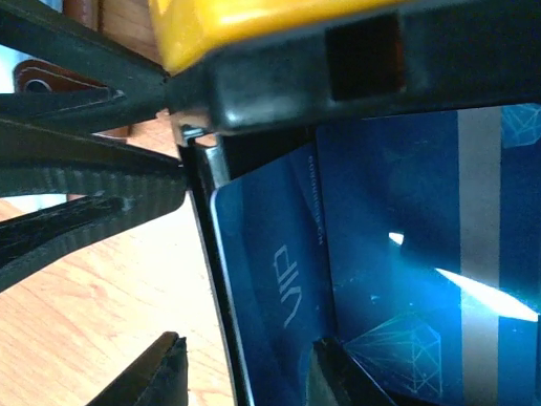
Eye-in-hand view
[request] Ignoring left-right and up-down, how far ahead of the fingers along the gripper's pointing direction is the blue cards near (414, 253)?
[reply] ~0.8 in
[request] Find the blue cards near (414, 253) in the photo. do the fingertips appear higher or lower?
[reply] lower
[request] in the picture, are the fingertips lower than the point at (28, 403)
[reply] no
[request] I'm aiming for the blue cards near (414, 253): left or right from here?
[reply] right
